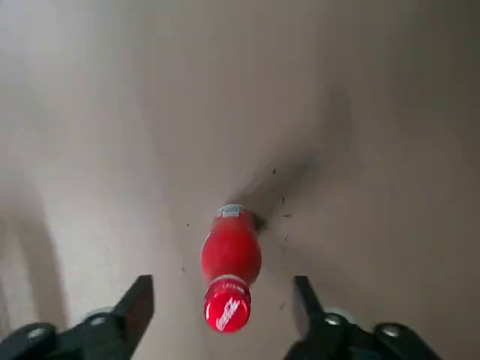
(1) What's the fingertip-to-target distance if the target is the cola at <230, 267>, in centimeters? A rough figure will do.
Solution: The gap from the gripper tips to the cola at <230, 267> is around 5 cm.
